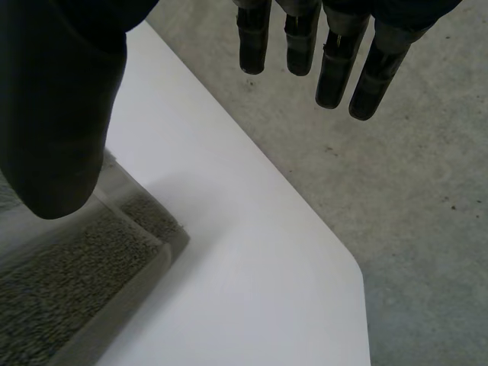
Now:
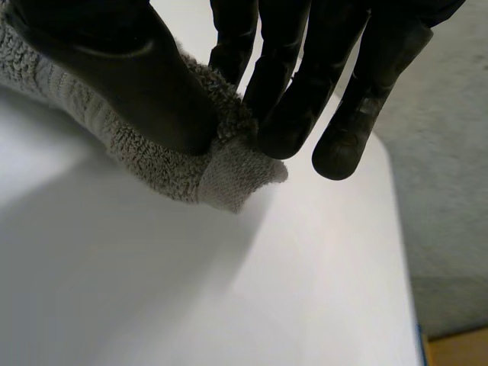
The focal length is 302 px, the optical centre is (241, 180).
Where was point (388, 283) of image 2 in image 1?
out of view
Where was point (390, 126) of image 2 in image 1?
[365, 246]
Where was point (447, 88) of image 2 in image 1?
[418, 220]
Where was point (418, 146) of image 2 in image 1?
[392, 268]
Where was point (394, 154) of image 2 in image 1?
[369, 273]
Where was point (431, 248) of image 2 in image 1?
out of view
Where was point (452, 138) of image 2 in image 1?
[424, 265]
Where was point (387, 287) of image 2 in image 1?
out of view
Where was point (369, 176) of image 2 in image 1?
[342, 326]
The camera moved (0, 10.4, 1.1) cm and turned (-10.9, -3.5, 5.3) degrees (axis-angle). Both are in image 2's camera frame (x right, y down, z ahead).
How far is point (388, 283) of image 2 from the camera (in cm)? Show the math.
In image 1: out of view, so can't triangulate
Depth by eye ≈ 28.5 cm
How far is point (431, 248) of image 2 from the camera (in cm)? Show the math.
In image 1: out of view, so can't triangulate
Depth by eye ≈ 71.2 cm
